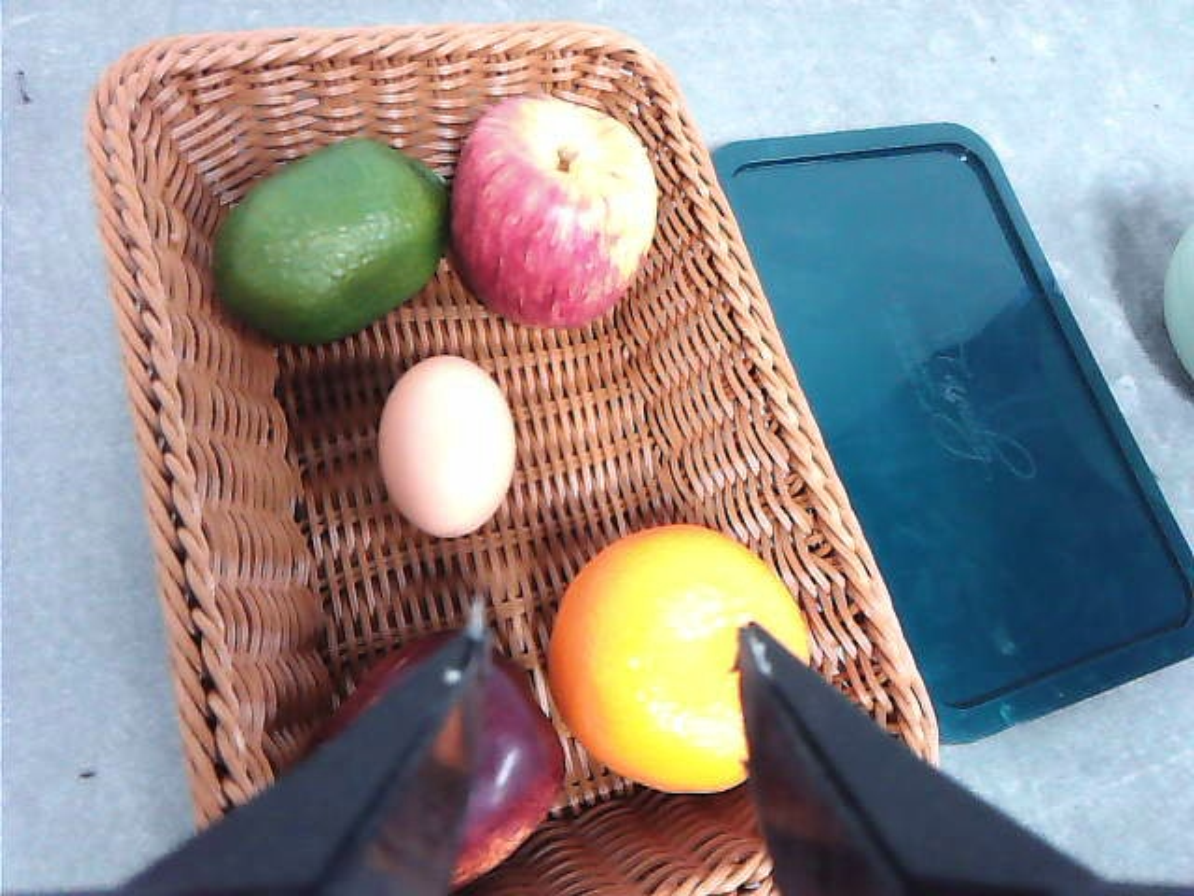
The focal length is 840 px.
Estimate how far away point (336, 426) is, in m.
0.29
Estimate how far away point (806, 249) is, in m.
0.39
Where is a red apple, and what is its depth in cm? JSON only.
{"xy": [553, 187], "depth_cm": 26.7}
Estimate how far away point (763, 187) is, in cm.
39.3
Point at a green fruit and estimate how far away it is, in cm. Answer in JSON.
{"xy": [338, 238], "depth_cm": 26.2}
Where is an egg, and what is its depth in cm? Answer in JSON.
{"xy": [444, 434], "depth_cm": 26.1}
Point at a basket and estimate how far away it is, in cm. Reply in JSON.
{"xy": [661, 411], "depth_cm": 32.1}
